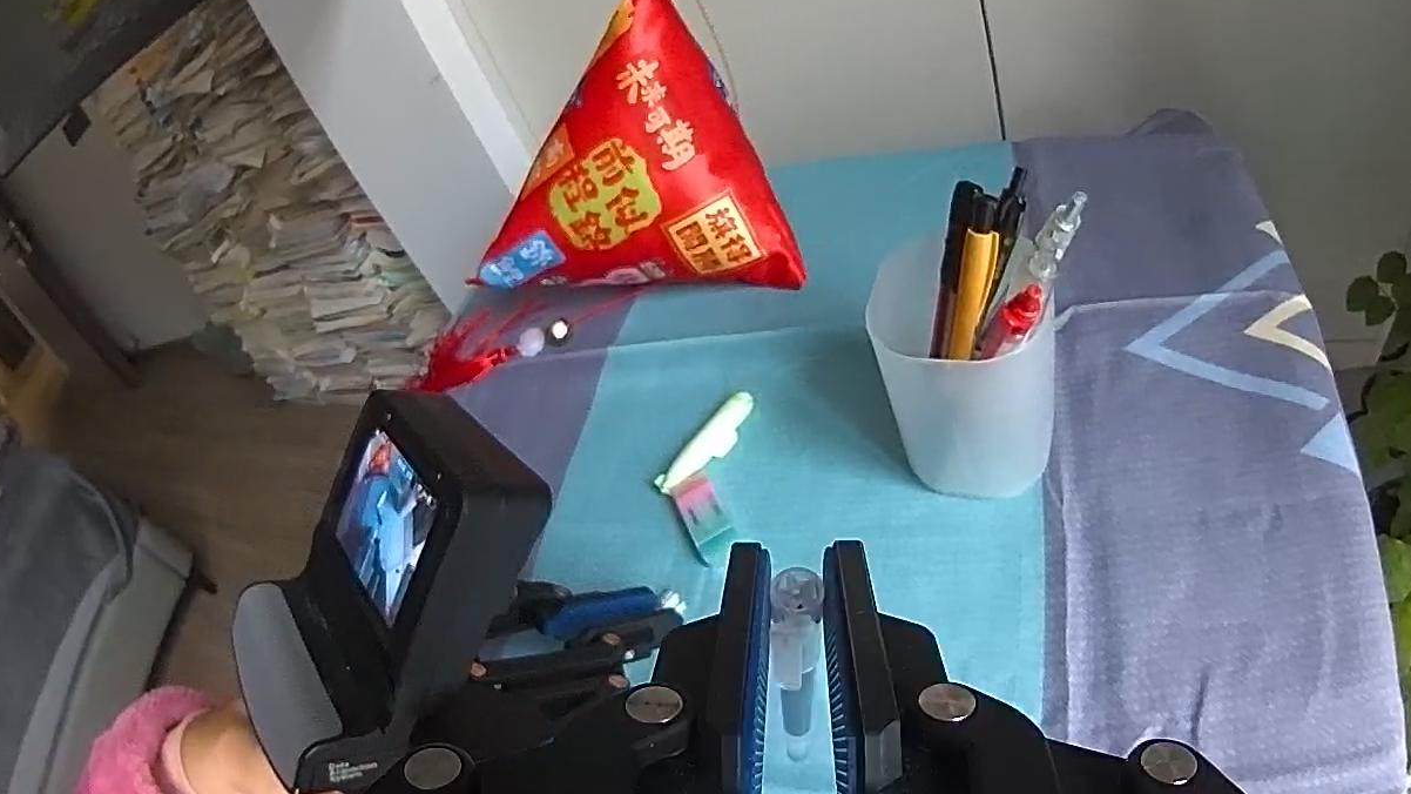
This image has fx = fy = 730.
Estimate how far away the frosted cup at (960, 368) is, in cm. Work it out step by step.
True size ~ 6.7 cm
Edge pixels: (886, 392), (1054, 339)
Apparent size = sqrt((1054 - 886)**2 + (392 - 339)**2) = 176 px
Distance from the camera = focal length * true size / apparent size = 730 * 6.7 / 176 = 27.8 cm
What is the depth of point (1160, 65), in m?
0.583
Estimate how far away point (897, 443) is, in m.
0.340
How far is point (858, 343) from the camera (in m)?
0.388
